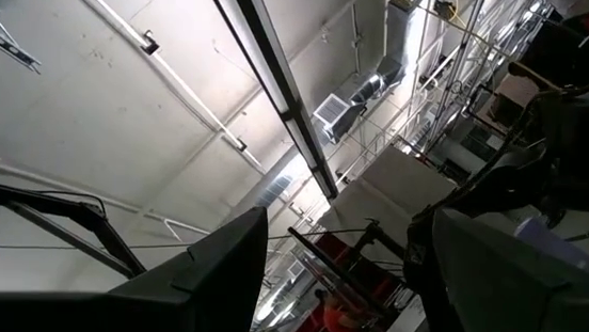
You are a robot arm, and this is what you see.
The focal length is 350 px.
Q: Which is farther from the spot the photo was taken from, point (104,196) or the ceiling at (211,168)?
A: The ceiling at (211,168) is further away.
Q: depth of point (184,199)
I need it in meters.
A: Maybe 3.25 m.
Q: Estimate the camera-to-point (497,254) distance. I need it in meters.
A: Close to 0.07 m.
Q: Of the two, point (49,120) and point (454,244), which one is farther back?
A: My answer is point (49,120).
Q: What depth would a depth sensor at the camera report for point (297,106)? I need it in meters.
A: Estimated at 2.20 m.
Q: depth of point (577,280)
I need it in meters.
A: That's 0.06 m.
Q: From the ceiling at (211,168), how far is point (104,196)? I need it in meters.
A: Close to 0.94 m.
